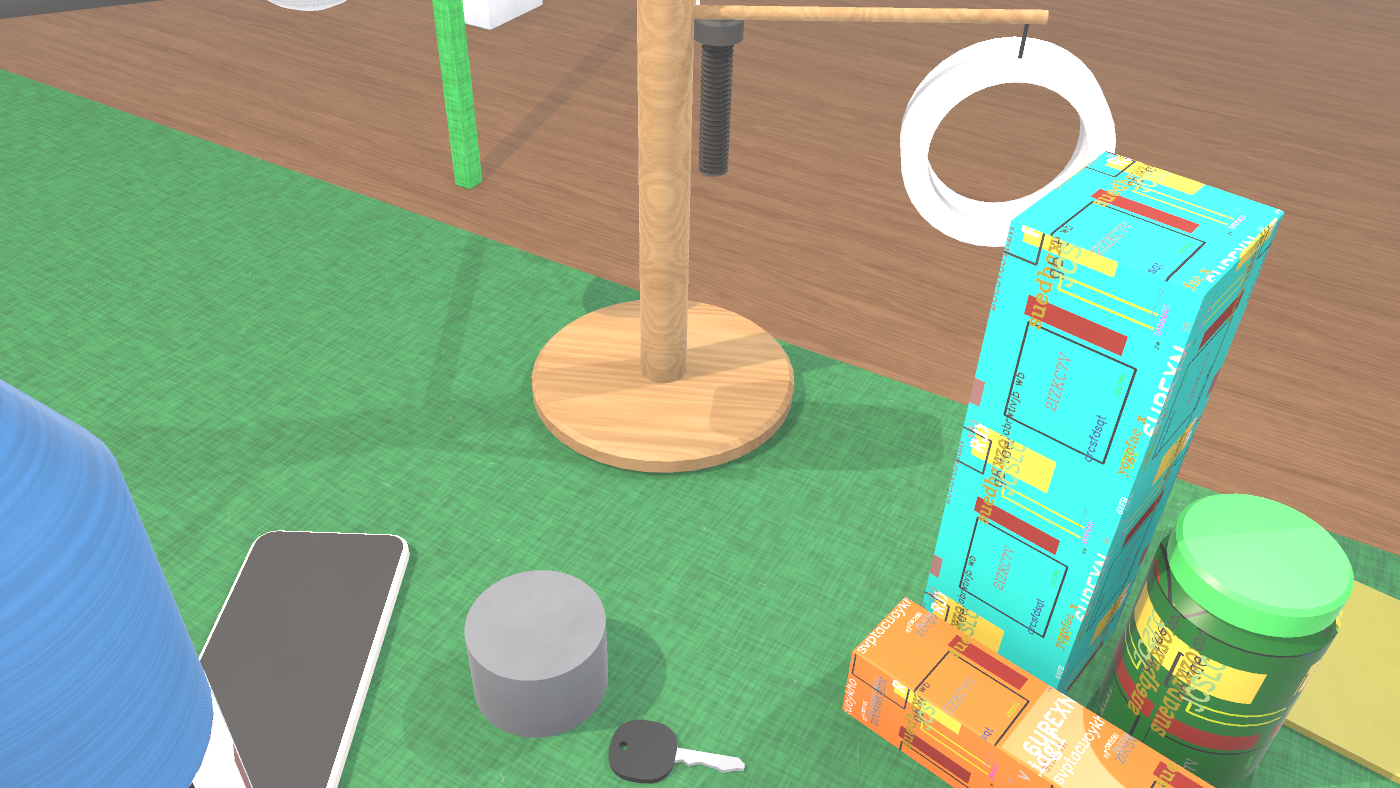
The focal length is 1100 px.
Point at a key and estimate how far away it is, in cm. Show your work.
Location: (657, 753)
Opposite edges: (610, 747), (744, 766)
Apparent size = √((744 − 610)² + (766 − 747)²) = 135 px
True size ≈ 5.6 cm
Distance = focal length × true size ÷ apparent size = 1100 × 5.6 ÷ 135 = 45.6 cm
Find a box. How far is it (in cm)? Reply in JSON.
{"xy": [1088, 404], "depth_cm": 38.1}
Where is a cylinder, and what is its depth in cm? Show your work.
Location: (537, 653)
Opposite edges: (532, 571), (541, 737)
Apparent size = √((541 − 532)² + (737 − 571)²) = 166 px
True size ≈ 6.9 cm
Distance = focal length × true size ÷ apparent size = 1100 × 6.9 ÷ 166 = 45.7 cm
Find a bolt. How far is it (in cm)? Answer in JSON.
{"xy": [716, 91], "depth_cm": 68.1}
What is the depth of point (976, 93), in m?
2.598
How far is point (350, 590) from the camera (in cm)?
51.0
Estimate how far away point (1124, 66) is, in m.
2.751
